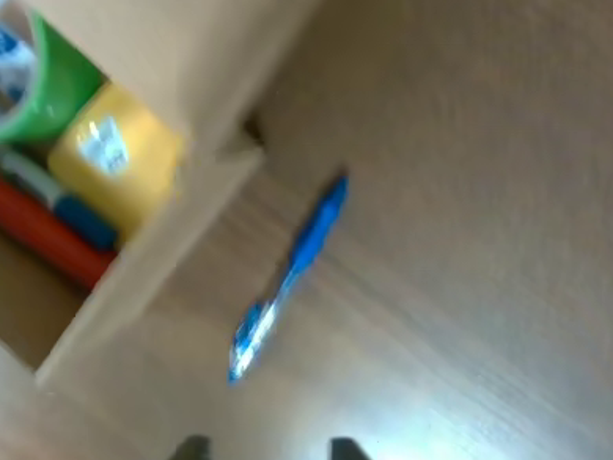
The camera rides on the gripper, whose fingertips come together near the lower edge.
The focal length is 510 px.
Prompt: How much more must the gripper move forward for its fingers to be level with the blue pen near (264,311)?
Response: 19.4cm

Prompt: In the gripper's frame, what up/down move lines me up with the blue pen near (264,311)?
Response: down: 7.6cm

